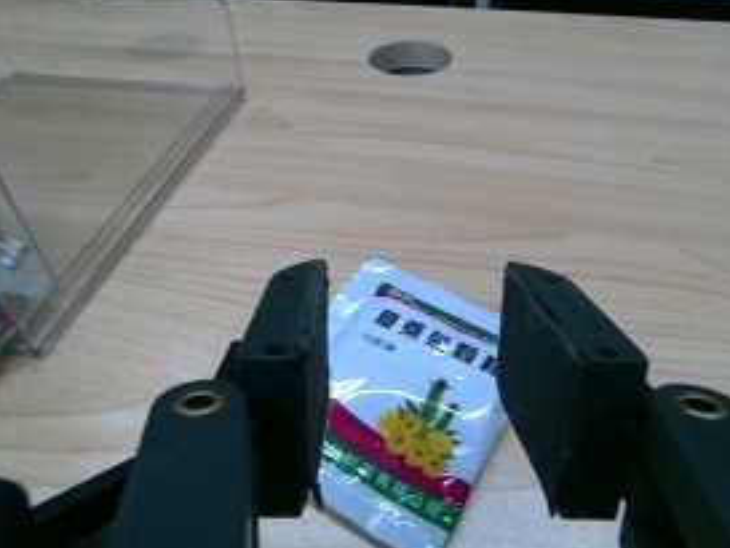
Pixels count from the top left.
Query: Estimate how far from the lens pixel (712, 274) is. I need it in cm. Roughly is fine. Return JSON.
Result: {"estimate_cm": 21}
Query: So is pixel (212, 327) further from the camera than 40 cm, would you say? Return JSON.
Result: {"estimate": false}
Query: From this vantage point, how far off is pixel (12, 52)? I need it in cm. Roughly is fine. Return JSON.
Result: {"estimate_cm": 17}
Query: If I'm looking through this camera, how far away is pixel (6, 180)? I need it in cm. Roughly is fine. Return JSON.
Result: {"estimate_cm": 17}
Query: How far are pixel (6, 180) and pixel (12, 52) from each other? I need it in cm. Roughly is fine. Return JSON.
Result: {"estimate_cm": 4}
